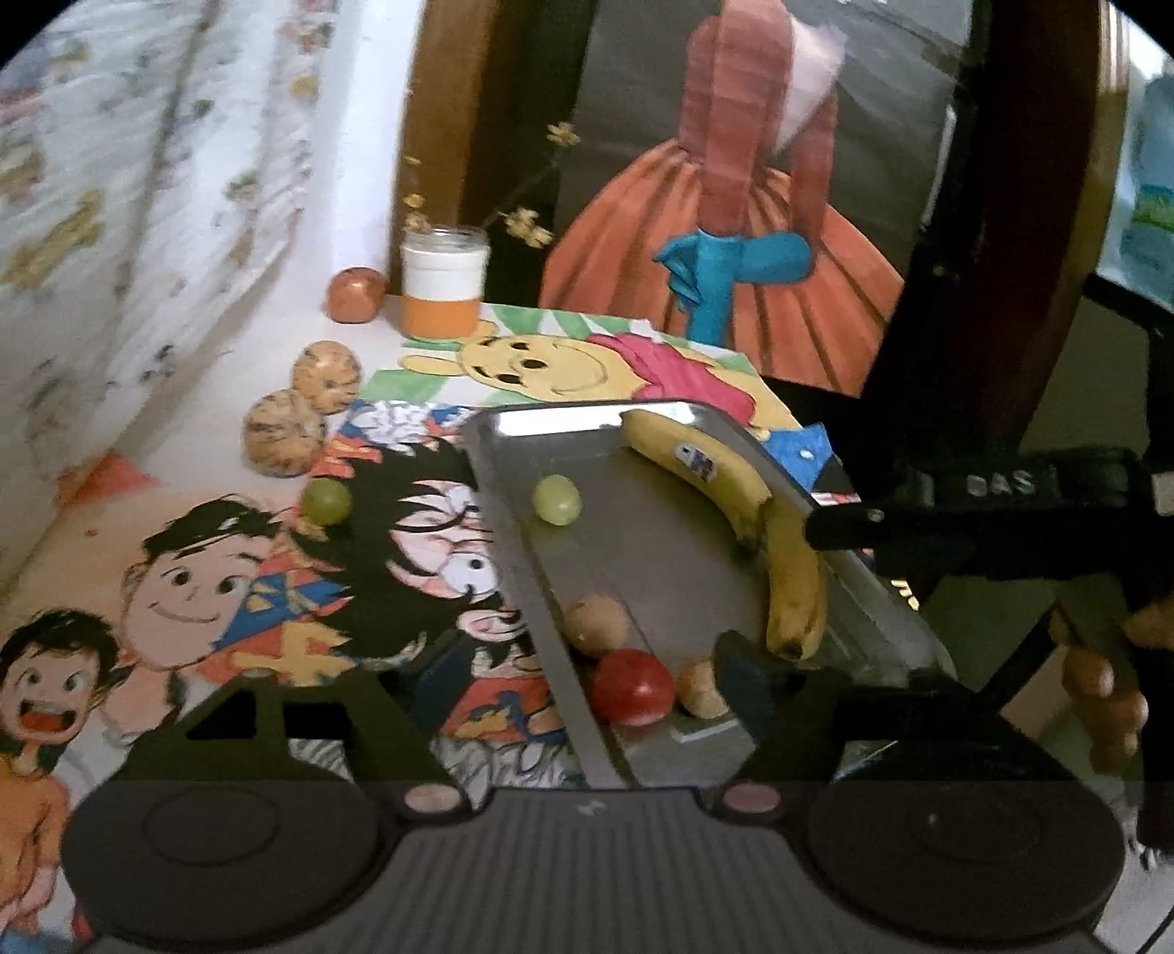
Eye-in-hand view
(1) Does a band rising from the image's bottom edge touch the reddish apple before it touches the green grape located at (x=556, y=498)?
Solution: yes
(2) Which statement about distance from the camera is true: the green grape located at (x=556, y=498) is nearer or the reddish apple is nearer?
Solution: the reddish apple is nearer
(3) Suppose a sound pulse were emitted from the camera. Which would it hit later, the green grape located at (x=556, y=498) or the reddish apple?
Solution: the green grape
